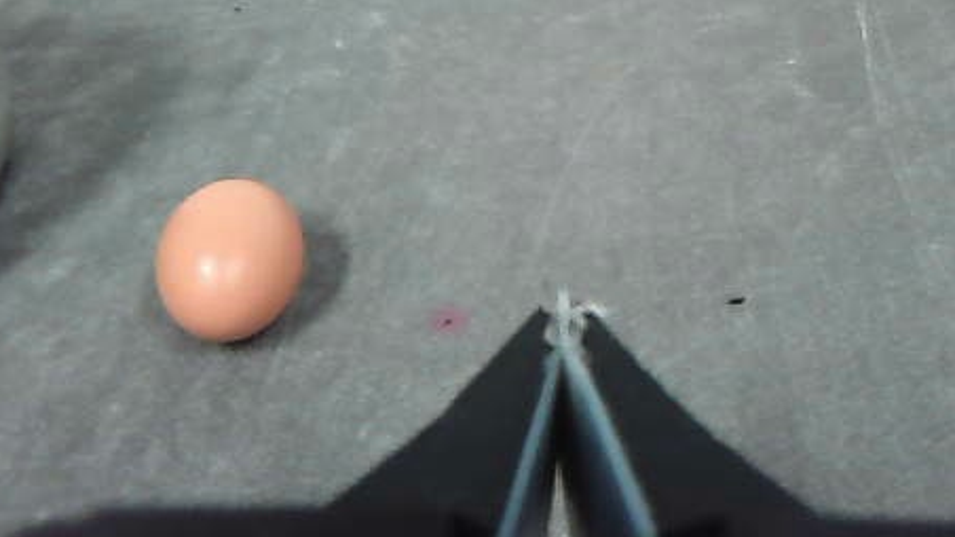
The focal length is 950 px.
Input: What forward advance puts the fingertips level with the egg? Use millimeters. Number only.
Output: 137
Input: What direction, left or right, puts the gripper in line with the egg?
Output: left
